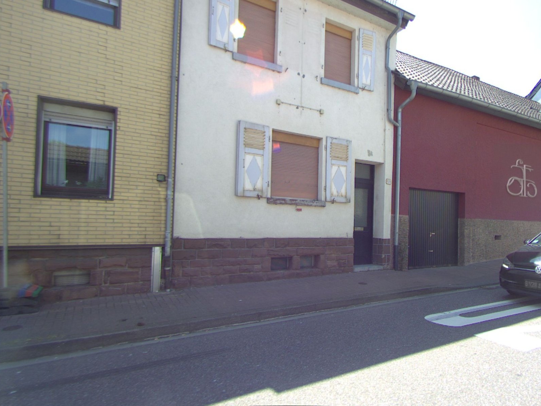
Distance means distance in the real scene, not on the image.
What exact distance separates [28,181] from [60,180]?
0.68 metres

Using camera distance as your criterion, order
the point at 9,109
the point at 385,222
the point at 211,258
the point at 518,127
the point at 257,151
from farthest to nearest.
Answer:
the point at 518,127 → the point at 385,222 → the point at 257,151 → the point at 211,258 → the point at 9,109

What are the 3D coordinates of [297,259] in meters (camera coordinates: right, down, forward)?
(0.59, 1.17, 7.19)

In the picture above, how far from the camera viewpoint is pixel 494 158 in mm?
10720

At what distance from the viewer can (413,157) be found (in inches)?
348

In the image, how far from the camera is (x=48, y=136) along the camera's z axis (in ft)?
19.0

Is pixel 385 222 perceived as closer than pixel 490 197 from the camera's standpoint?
Yes

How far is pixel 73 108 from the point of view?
557 cm

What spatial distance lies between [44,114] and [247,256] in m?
4.04

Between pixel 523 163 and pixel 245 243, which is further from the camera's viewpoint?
pixel 523 163

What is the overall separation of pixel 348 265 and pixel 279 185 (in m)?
2.48

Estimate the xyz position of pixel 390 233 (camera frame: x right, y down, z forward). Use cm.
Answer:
(309, 77, 843)

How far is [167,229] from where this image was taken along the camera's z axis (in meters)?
5.89

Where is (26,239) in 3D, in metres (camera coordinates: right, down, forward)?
(-3.53, 0.51, 5.07)

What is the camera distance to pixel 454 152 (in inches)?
381

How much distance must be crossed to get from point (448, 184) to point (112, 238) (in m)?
8.86

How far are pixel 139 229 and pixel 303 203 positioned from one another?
3315mm

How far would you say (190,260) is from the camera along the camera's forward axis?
6.12 meters

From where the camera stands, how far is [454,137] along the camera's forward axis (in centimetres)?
972

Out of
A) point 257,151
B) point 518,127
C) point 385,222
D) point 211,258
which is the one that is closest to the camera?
point 211,258

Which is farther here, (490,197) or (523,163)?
(523,163)

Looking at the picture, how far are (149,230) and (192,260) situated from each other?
3.01ft

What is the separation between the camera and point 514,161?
11.5m
